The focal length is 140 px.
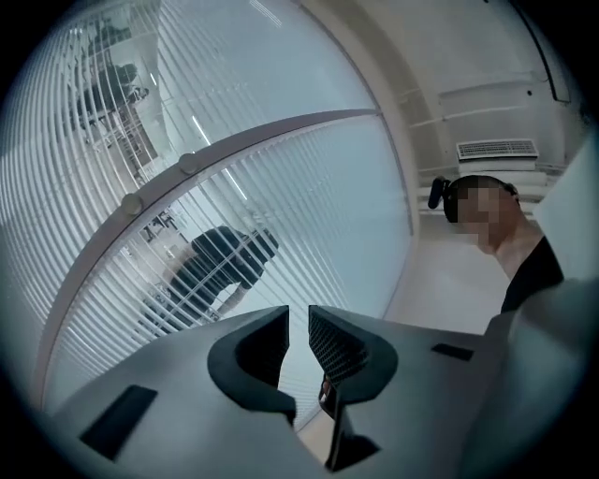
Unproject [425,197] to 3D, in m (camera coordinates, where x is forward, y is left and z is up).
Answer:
(1.048, -1.180, 0.380)

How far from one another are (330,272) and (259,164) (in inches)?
13.78

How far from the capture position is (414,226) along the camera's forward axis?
986 millimetres

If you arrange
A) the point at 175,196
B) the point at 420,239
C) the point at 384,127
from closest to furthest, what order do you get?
the point at 175,196, the point at 384,127, the point at 420,239

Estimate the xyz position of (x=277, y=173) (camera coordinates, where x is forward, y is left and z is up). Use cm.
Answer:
(29.2, 5.0, 14.2)

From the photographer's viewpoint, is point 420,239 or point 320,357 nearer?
point 320,357

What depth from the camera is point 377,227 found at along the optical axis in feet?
1.954

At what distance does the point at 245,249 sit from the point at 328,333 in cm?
22.0

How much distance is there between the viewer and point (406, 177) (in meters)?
0.832

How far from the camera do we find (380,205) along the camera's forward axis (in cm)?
60.2

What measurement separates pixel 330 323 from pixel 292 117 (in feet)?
1.266

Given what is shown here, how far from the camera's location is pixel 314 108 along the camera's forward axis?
320mm

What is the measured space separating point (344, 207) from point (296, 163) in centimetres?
21.4

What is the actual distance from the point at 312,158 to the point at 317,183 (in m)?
0.070

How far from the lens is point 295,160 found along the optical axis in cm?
31.6

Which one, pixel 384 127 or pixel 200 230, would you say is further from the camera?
pixel 384 127

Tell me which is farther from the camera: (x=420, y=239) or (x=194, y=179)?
(x=420, y=239)

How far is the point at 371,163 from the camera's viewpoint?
1.777 feet

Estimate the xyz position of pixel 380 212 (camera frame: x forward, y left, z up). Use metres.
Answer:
(0.604, -0.375, 0.118)

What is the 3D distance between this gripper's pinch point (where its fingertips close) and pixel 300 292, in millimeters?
263

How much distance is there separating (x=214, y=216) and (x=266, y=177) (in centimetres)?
13.1

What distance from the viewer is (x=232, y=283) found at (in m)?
0.246

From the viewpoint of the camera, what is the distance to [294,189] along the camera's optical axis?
1.059 ft

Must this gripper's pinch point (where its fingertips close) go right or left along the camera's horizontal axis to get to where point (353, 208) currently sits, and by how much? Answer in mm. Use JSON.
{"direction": "right", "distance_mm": 178}

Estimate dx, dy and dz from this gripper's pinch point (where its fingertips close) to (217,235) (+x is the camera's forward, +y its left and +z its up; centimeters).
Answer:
(11.4, 15.0, 5.8)

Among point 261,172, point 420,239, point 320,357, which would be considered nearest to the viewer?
point 320,357

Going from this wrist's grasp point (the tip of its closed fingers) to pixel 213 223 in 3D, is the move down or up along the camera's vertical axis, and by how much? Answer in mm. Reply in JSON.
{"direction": "up", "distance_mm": 79}
